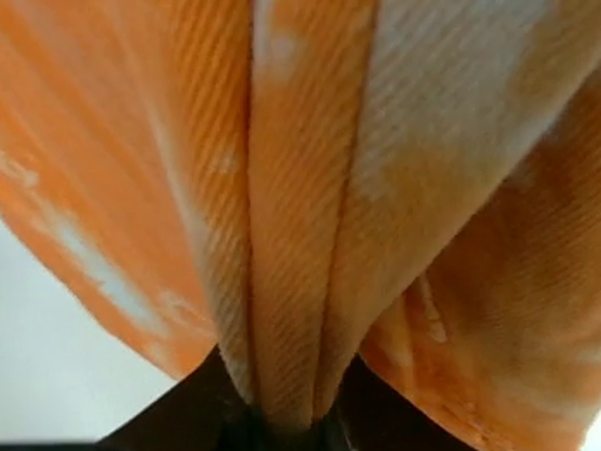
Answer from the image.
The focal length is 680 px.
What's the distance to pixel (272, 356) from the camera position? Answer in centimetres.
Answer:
9.1 cm.
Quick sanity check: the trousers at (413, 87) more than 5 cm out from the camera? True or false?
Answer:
True.
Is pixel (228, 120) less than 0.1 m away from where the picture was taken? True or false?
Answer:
True.
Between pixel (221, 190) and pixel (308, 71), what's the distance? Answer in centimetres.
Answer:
1.9 cm.
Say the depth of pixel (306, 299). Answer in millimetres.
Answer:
83 mm.
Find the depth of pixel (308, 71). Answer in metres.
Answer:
0.068 m.
